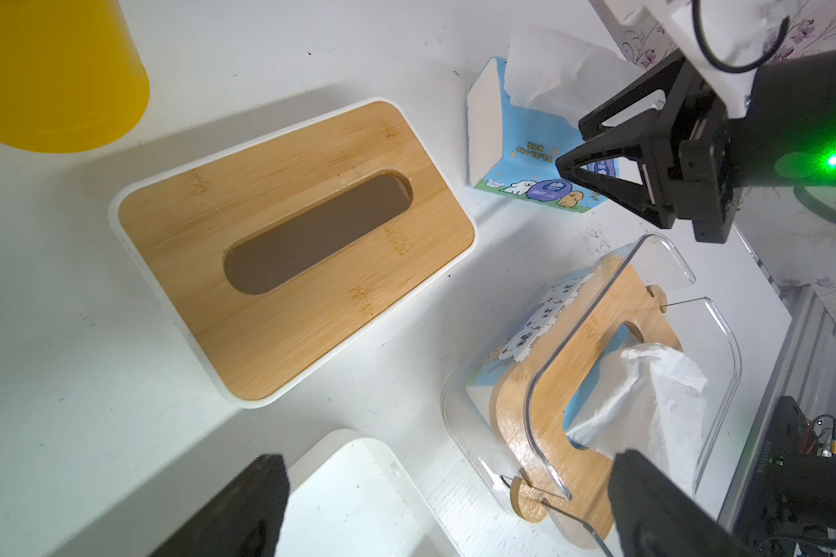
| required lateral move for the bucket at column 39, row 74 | left |
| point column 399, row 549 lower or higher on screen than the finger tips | lower |
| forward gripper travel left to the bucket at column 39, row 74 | 12.8 cm |
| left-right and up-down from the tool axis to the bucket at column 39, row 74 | left 19.2 cm; up 8.3 cm |
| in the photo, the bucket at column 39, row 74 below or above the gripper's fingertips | above |
